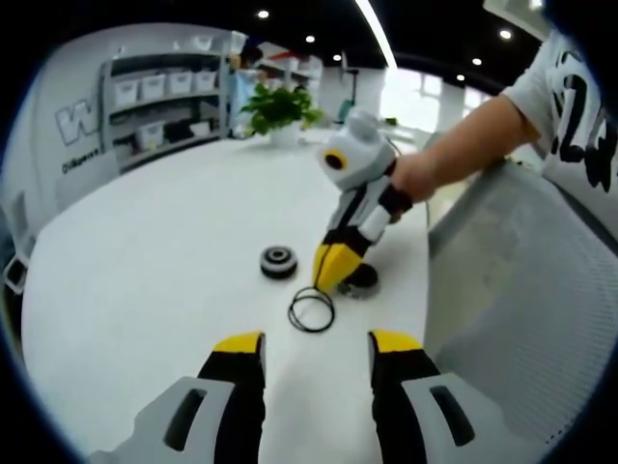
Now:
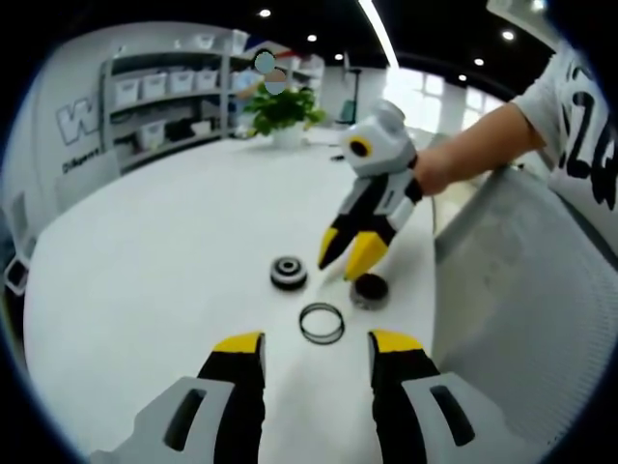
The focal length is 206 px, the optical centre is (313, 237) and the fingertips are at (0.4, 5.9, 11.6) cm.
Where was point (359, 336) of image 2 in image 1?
[350, 325]
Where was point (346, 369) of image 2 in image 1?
[337, 358]
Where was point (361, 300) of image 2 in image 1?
[351, 288]
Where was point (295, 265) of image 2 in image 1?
[285, 254]
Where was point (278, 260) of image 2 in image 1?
[268, 250]
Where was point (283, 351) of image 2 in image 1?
[280, 346]
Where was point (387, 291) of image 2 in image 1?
[377, 280]
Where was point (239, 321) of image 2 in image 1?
[235, 316]
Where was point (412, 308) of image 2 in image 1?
[403, 297]
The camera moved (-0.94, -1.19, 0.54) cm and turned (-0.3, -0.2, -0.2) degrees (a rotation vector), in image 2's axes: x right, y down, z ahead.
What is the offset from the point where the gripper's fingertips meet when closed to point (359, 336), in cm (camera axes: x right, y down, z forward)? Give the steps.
Match in image 1: (350, 325)
Lens distortion: too large to triangulate
Estimated depth ≈ 17.9 cm
Right of the camera ≈ 4.4 cm
Down from the camera ≈ 9.5 cm
Offset = (right, down, depth) - fingertips = (4.4, 9.5, 17.9) - (0.4, 5.9, 11.6) = (4.0, 3.6, 6.3) cm
Between the fingers? no
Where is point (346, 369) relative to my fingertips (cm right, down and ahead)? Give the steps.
Match in image 1: (337, 358)
Lens distortion: too large to triangulate
Estimated depth ≈ 15.1 cm
Right of the camera ≈ 2.8 cm
Down from the camera ≈ 11.4 cm
Offset = (right, down, depth) - fingertips = (2.8, 11.4, 15.1) - (0.4, 5.9, 11.6) = (2.4, 5.5, 3.5) cm
Between the fingers? no
